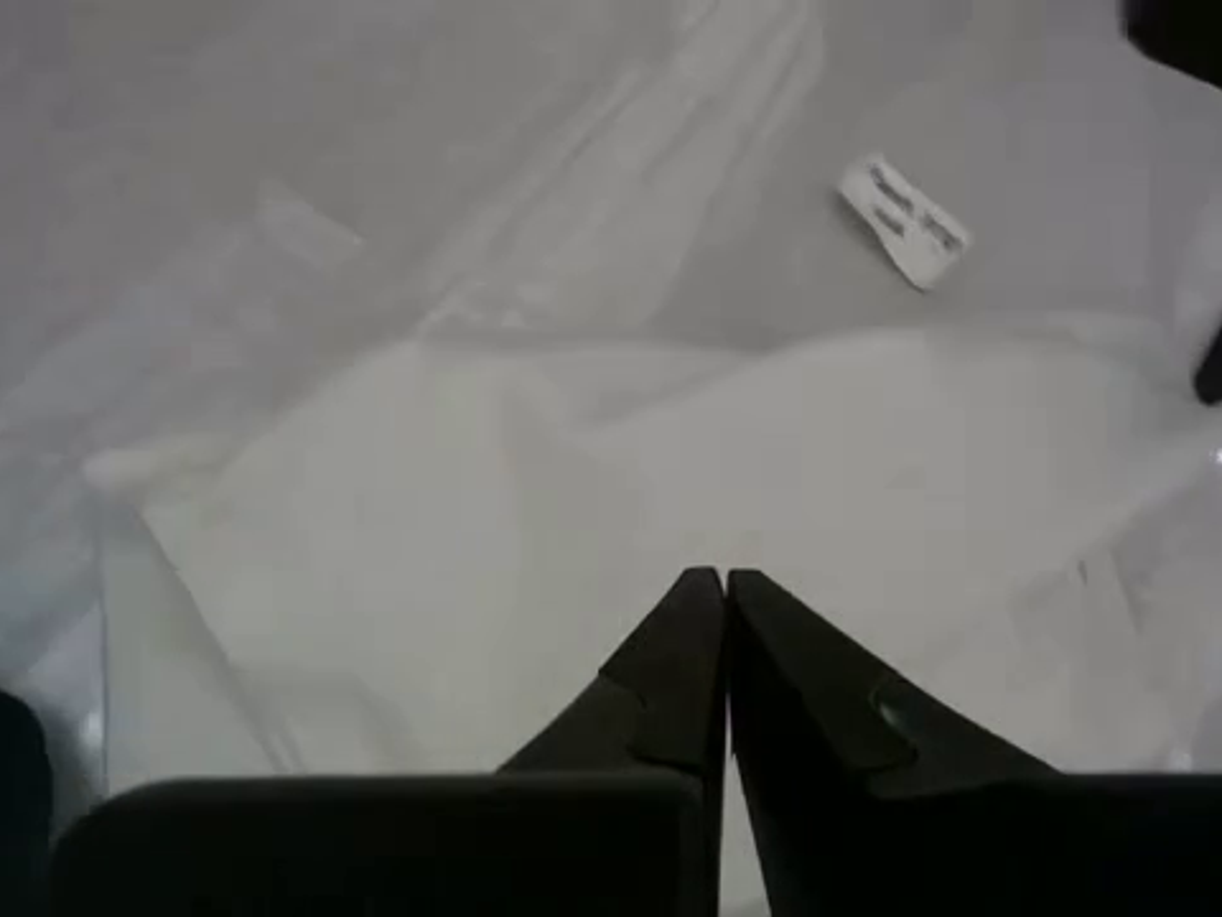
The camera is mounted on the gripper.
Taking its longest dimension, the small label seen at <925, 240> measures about 53 millimetres.
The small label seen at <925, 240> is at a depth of 319 millimetres.
